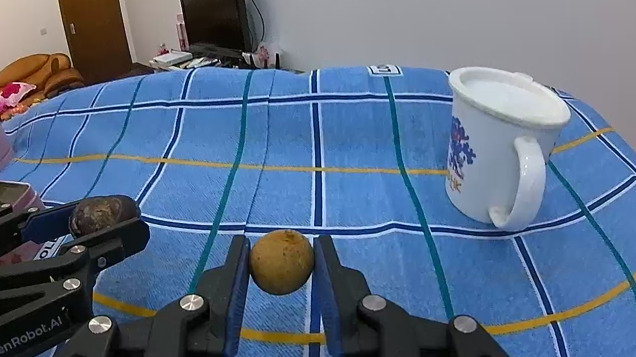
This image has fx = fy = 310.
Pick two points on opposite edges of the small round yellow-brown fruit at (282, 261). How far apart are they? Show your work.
Physical span ≈ 2.5 cm
Endpoints: (282, 229), (282, 295)
Span in the image = 295 - 229 = 66 px
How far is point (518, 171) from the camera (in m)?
0.150
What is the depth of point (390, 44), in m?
1.139
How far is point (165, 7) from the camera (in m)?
2.539
